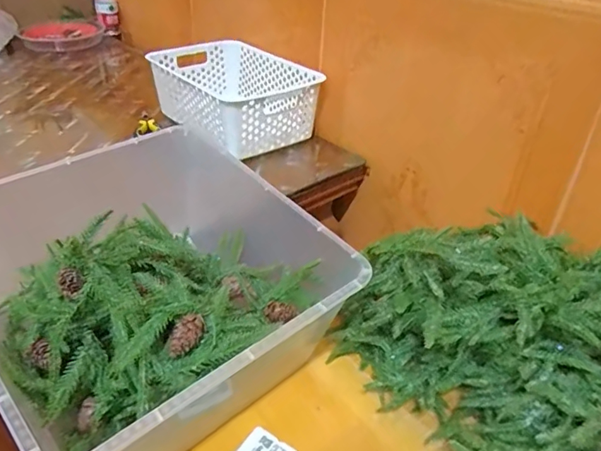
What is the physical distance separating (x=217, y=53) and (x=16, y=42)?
2.689ft

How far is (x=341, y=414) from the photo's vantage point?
0.480 metres

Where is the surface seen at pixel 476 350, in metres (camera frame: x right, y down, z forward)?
(0.161, 0.115, 0.466)

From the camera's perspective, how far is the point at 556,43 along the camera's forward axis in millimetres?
581

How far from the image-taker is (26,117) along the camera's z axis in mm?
1042

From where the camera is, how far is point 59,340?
42.2 centimetres

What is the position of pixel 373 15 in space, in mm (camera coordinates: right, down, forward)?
(109, -317, 760)

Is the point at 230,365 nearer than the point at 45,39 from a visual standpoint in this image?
Yes

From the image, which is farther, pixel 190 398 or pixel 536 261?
pixel 536 261

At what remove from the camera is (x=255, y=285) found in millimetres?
539

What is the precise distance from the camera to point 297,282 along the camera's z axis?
504mm

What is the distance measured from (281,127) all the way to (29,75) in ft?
2.802

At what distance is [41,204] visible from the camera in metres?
0.511

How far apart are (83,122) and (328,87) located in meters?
0.509

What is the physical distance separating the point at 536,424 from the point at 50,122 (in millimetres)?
1052

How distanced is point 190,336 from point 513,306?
0.292 meters

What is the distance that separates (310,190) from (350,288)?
0.384 m

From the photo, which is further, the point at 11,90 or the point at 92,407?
the point at 11,90

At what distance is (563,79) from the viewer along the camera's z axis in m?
0.582

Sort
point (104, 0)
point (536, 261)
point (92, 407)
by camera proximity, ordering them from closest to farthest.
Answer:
point (92, 407) → point (536, 261) → point (104, 0)

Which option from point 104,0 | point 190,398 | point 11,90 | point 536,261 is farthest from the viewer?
point 104,0

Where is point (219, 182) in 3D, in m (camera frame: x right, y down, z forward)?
(-0.110, -0.058, 0.665)

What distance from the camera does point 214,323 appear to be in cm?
40.8
